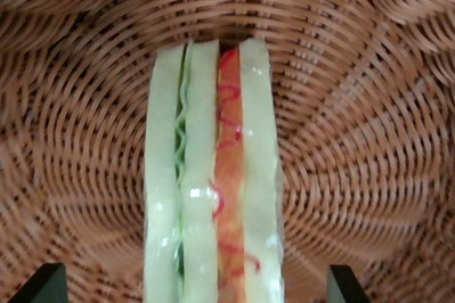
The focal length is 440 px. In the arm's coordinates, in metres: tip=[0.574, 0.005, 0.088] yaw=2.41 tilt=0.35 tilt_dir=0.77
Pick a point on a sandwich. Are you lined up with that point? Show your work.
Sandwich: pixel (214, 237)
Spot straight below the gripper: (200, 270)
Offset right in the image ≈ 0.006 m
Offset up in the image ≈ 0.015 m
Image right, in the arm's axes = (cos(yaw), sin(yaw)) = (cos(2.41), sin(2.41)) = (-0.744, 0.668)
Image up, in the arm's axes = (-sin(yaw), cos(yaw)) = (-0.668, -0.744)
Move = offset right × image right + offset up × image up = 0.006 × (-0.744, 0.668) + 0.015 × (-0.668, -0.744) = (-0.014, -0.007) m
New position = tip + move = (0.574, 0.005) + (-0.014, -0.007) = (0.560, -0.002) m
Distance to move = √((-0.014)² + (-0.007)²) = 0.016 m
Lined up (within 0.02 m)? 0.016 < 0.02, so yes
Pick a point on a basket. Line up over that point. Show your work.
Basket: pixel (413, 78)
Spot straight below the gripper: (200, 270)
Offset right in the image ≈ 0.094 m
Offset up in the image ≈ 0.047 m
Image right, in the arm's axes = (cos(yaw), sin(yaw)) = (cos(2.41), sin(2.41)) = (-0.744, 0.668)
Image up, in the arm's axes = (-sin(yaw), cos(yaw)) = (-0.668, -0.744)
Move = offset right × image right + offset up × image up = 0.094 × (-0.744, 0.668) + 0.047 × (-0.668, -0.744) = (-0.101, 0.028) m
New position = tip + move = (0.574, 0.005) + (-0.101, 0.028) = (0.473, 0.033) m
Distance to move = √((-0.101)² + 0.028²) = 0.105 m
Lined up before moving (within 0.02 m)? 0.105 ≥ 0.02, so no
